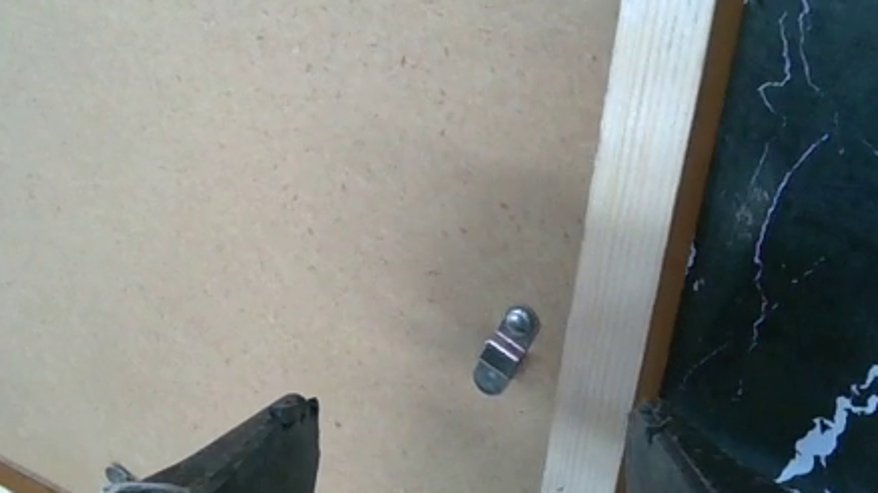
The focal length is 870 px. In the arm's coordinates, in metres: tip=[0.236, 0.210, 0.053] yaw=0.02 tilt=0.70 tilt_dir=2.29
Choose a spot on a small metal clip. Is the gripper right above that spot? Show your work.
Small metal clip: pixel (518, 329)
Where the gripper would land: (551, 347)
Error right in the image ≈ -0.007 m
Error up in the image ≈ 0.004 m
Image right, in the arm's axes = (cos(yaw), sin(yaw)) = (cos(0.02), sin(0.02)) = (1.000, 0.020)
Image up, in the arm's axes = (-sin(yaw), cos(yaw)) = (-0.020, 1.000)
Move = error right * image right + error up * image up = -0.007 * (1.000, 0.020) + 0.004 * (-0.020, 1.000) = (-0.007, 0.004) m
Target = tip + move = (0.236, 0.210) + (-0.007, 0.004) = (0.229, 0.214) m
Length of the move = sqrt((-0.007)^2 + 0.004^2) = 0.008 m
Lined up (within 0.02 m)? 0.008 < 0.02, so yes
